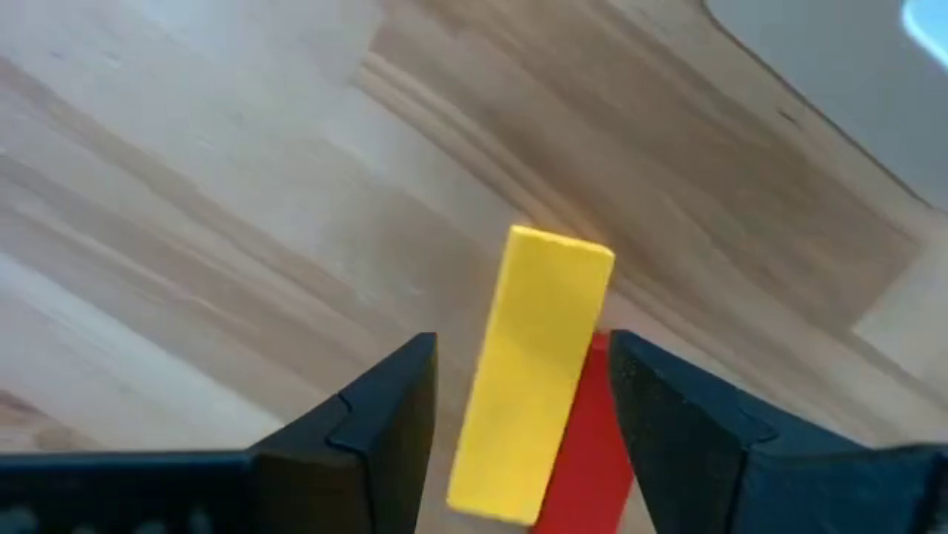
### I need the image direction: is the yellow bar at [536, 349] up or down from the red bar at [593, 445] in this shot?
up

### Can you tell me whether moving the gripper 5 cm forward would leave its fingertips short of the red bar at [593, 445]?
no

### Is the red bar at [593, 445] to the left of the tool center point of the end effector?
no

